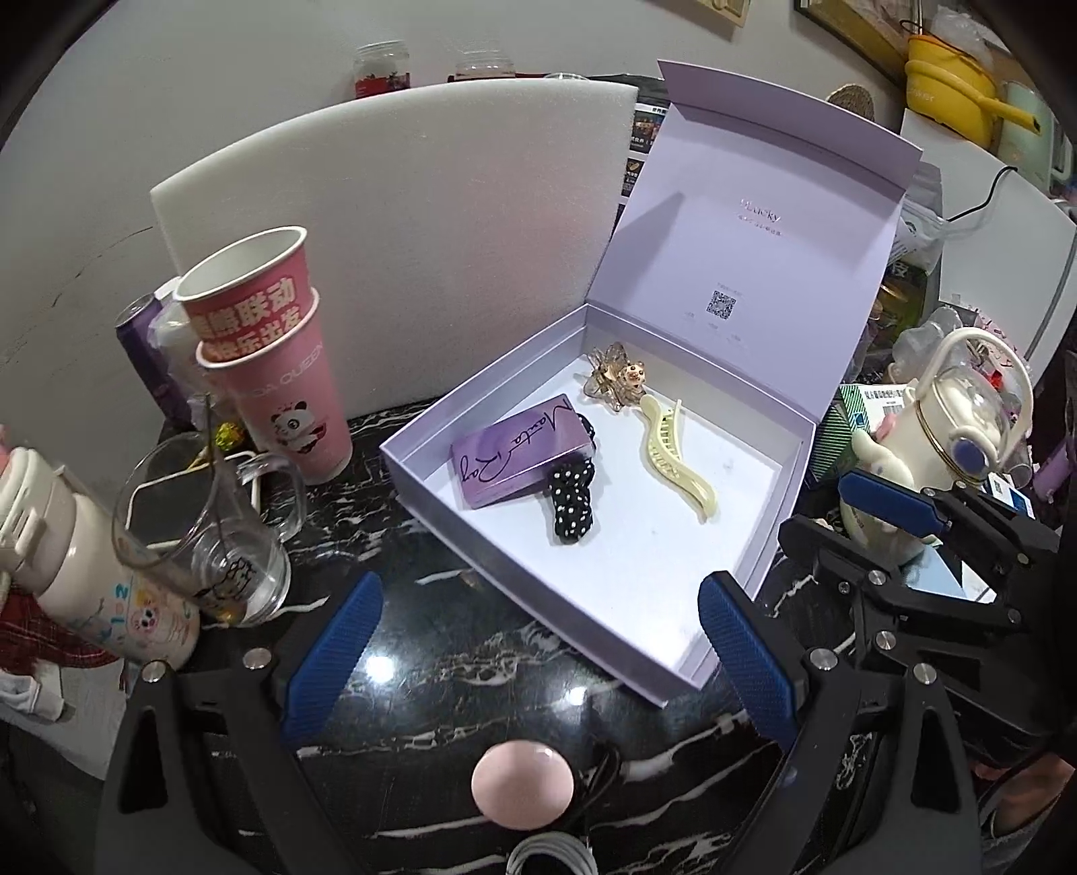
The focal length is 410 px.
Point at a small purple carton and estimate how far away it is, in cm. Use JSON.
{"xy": [513, 453], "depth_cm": 27.1}
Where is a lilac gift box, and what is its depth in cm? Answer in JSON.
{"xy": [742, 265], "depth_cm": 26.9}
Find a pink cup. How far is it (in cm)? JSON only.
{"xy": [282, 390], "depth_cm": 20.8}
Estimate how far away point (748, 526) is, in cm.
27.1
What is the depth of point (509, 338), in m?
0.336
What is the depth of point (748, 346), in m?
0.280
